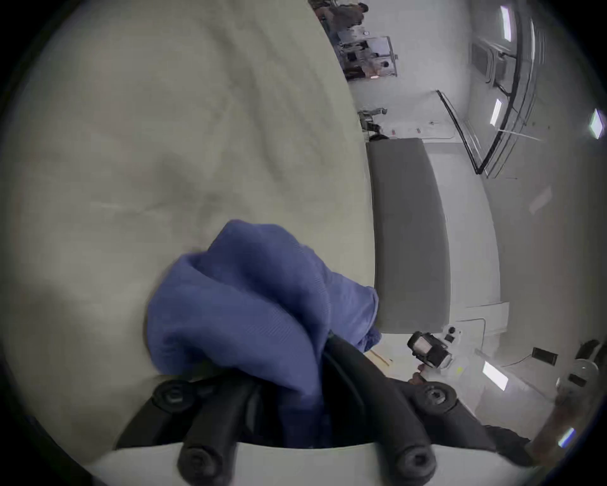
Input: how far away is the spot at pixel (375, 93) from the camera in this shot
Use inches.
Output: 196.4 inches
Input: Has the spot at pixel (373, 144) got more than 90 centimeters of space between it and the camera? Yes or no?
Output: Yes
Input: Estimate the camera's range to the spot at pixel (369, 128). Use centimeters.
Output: 464.5 centimeters
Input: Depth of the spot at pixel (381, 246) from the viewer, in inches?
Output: 42.7 inches
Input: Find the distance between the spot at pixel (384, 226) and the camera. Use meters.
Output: 1.103 meters
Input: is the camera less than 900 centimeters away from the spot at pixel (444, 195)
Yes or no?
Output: Yes
